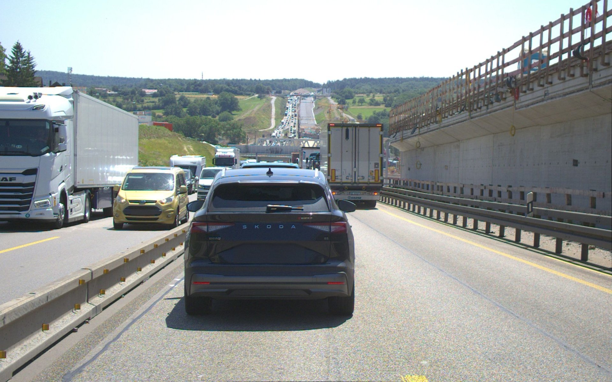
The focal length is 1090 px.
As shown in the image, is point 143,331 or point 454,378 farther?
point 143,331

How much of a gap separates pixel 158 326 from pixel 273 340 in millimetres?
1425

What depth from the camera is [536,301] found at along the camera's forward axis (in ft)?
44.0

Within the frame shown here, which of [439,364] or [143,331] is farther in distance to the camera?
[143,331]

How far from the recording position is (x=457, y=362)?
8985 mm

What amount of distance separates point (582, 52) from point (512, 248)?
9.94 m

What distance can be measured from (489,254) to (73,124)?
44.8 ft

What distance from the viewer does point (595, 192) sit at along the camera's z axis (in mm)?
28239

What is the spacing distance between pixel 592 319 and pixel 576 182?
24984mm

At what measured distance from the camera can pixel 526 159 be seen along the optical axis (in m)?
44.7

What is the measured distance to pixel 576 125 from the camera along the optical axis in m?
36.3

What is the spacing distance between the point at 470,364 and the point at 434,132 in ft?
192

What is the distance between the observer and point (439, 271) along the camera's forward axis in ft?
57.8

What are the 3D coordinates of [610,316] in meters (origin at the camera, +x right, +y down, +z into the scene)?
(3.37, 1.42, 11.99)

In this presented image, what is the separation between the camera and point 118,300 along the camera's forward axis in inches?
499

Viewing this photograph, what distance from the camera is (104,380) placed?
8124 millimetres

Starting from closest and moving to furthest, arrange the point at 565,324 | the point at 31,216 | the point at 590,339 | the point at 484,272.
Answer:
the point at 590,339 < the point at 565,324 < the point at 484,272 < the point at 31,216

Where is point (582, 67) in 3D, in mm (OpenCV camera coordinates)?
(8047, -3450, 31544)

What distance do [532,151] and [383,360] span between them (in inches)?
1400

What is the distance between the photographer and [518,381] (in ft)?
26.8

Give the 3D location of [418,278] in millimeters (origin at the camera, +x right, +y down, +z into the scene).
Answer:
(1715, 1362, 16390)

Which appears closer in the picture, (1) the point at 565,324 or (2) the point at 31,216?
(1) the point at 565,324

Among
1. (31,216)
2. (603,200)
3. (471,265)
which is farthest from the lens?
(31,216)
